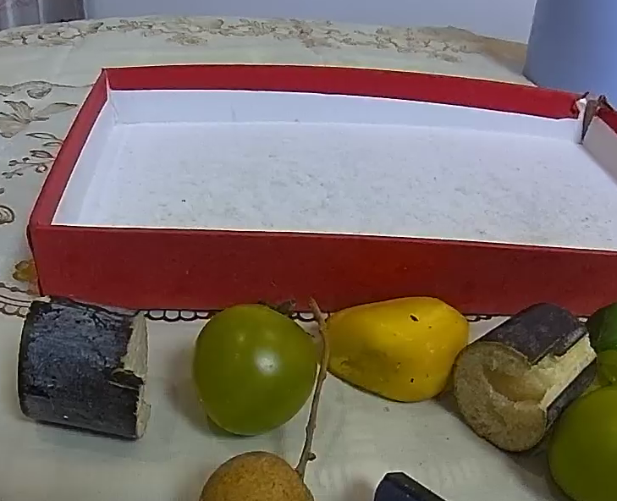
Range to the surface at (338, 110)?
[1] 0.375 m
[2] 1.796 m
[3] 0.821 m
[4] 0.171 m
1
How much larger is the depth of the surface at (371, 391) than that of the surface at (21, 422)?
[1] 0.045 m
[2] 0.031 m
2
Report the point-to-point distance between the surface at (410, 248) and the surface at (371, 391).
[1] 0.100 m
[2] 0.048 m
2
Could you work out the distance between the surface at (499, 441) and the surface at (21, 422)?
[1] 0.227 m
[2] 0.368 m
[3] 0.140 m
3
